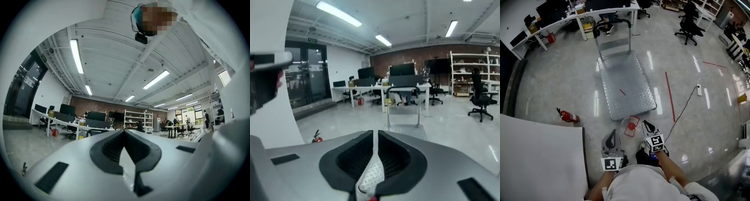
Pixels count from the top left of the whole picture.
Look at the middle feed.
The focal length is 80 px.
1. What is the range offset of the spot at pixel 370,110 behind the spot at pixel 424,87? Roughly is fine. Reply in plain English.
Along the optical axis, the spot at pixel 370,110 is offset behind the spot at pixel 424,87 by 1.0 metres.
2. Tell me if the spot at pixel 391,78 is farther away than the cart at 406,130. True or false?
true
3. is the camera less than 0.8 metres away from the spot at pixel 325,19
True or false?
false
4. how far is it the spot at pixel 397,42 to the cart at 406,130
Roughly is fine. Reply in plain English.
From the spot at pixel 397,42 to the cart at 406,130 it is 4.1 metres.
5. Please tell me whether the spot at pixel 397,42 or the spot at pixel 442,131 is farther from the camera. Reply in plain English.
Between the spot at pixel 397,42 and the spot at pixel 442,131, the greater distance from the camera belongs to the spot at pixel 397,42.
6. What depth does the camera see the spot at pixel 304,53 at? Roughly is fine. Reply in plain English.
The depth at the spot at pixel 304,53 is 2.2 metres.
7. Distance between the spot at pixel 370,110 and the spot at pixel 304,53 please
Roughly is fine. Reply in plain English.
The estimated distance from the spot at pixel 304,53 to the spot at pixel 370,110 is 3.0 metres.
